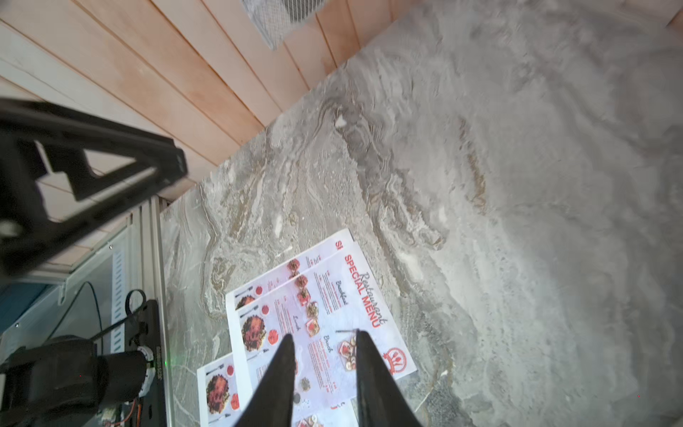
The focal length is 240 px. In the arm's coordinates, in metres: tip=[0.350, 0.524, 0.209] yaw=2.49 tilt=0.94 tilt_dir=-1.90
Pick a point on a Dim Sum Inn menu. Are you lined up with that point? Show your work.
Dim Sum Inn menu: pixel (331, 300)
Where the gripper would land, going straight down: (397, 331)
Gap right in the picture ~ -0.076 m
Gap up in the picture ~ 0.030 m
Picture right, in the arm's axes = (cos(yaw), sin(yaw)) = (cos(2.49), sin(2.49)) = (-0.795, 0.606)
Picture up, in the arm's axes = (-sin(yaw), cos(yaw)) = (-0.606, -0.795)
Move = gap right * picture right + gap up * picture up = -0.076 * (-0.795, 0.606) + 0.030 * (-0.606, -0.795) = (0.042, -0.070) m
Goal = tip + move = (0.350, 0.524) + (0.042, -0.070) = (0.392, 0.454) m
Distance to move = sqrt(0.042**2 + (-0.070)**2) = 0.082 m
Lined up (within 0.02 m)? 0.082 >= 0.02, so no
